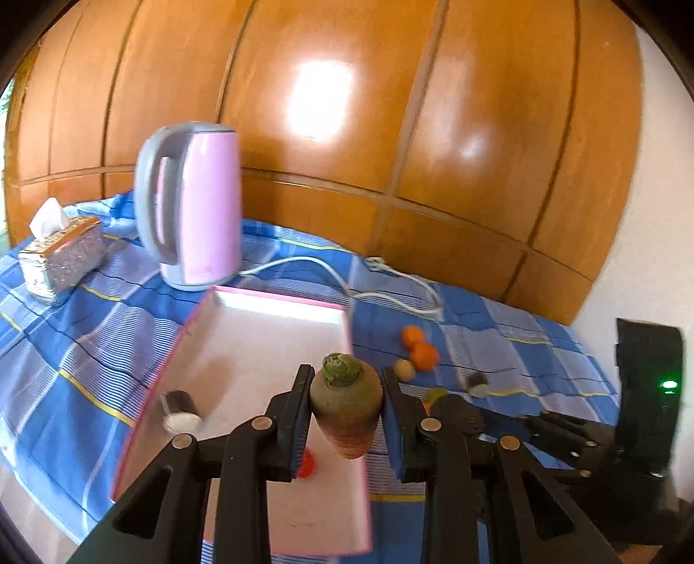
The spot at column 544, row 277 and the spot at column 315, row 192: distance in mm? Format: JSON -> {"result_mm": 648}
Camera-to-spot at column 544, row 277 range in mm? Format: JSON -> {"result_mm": 597}
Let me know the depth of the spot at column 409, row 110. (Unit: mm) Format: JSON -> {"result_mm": 415}
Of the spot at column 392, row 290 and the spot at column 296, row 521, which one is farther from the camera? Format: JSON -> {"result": "spot at column 392, row 290"}
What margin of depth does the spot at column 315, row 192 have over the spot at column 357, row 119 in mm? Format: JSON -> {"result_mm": 80}
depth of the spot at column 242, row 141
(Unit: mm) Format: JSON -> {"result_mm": 446}
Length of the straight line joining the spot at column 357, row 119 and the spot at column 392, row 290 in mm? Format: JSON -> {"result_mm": 343}
